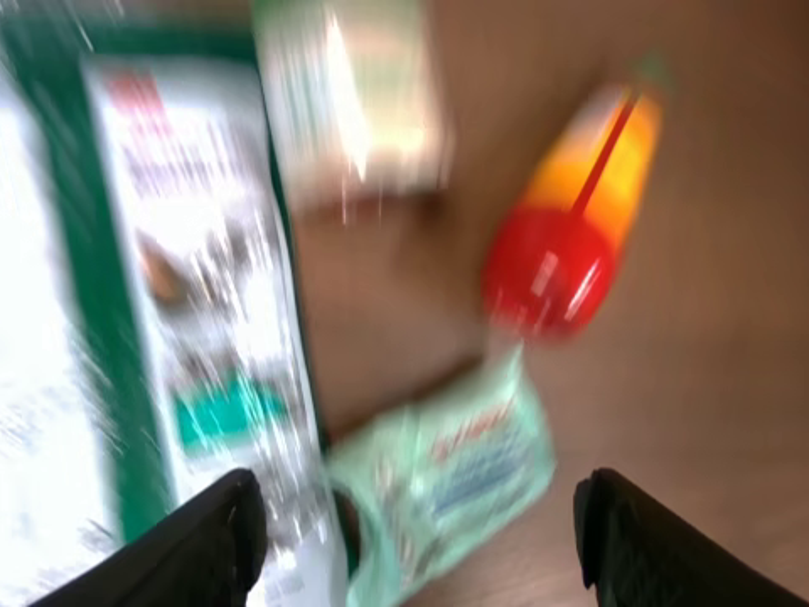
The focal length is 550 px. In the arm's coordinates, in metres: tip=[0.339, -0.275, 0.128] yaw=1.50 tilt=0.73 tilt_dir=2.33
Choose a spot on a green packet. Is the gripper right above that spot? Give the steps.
Green packet: at (444, 471)
Where the gripper would land: (252, 411)
Gap right in the image ≈ 0.077 m
Gap up in the image ≈ -0.030 m
Image right, in the arm's axes = (cos(yaw), sin(yaw)) = (cos(1.50), sin(1.50)) = (0.071, 0.997)
Image up, in the arm's axes = (-sin(yaw), cos(yaw)) = (-0.997, 0.071)
Move = gap right × image right + gap up × image up = 0.077 × (0.071, 0.997) + (-0.030) × (-0.997, 0.071) = (0.035, 0.075) m
Target = tip + move = (0.339, -0.275) + (0.035, 0.075) = (0.374, -0.200) m
Distance to move = √(0.035² + 0.075²) = 0.083 m
Lined up (within 0.02 m)? 0.083 ≥ 0.02, so no
